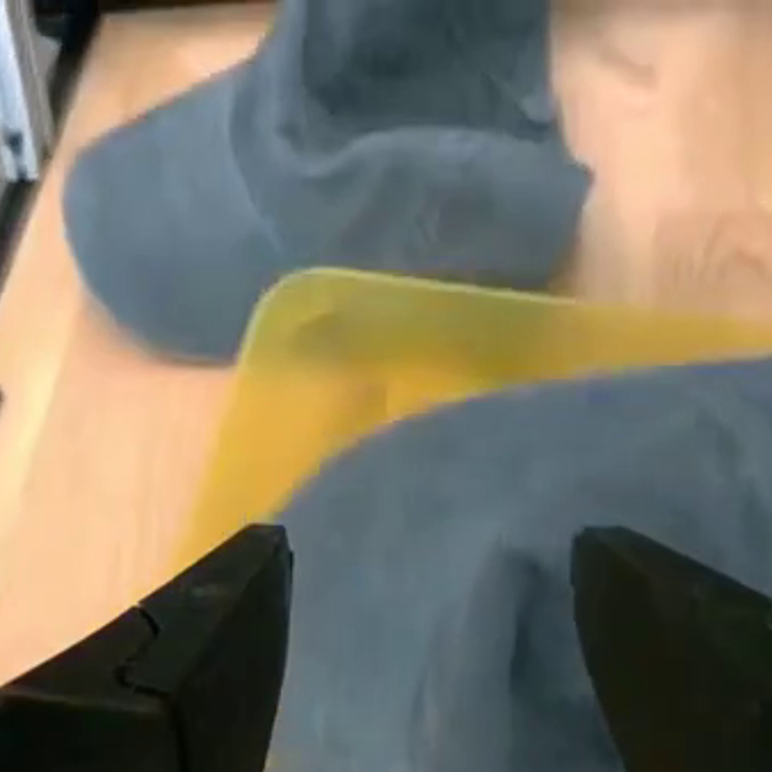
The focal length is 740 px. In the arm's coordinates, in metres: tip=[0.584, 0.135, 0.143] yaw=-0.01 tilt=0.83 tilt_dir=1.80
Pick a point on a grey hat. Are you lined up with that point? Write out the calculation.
Grey hat: pixel (364, 151)
Spot straight below the gripper: (501, 660)
Offset right in the picture ≈ -0.034 m
Offset up in the picture ≈ 0.173 m
Picture right, in the arm's axes = (cos(yaw), sin(yaw)) = (cos(-0.01), sin(-0.01)) = (1.000, -0.010)
Picture up, in the arm's axes = (-sin(yaw), cos(yaw)) = (0.010, 1.000)
Move = offset right · picture right + offset up · picture up = -0.034 · (1.000, -0.010) + 0.173 · (0.010, 1.000) = (-0.032, 0.173) m
New position = tip + move = (0.584, 0.135) + (-0.032, 0.173) = (0.552, 0.308) m
Length of the move = √((-0.032)² + 0.173²) = 0.176 m
Lined up (within 0.02 m)? 0.176 ≥ 0.02, so no
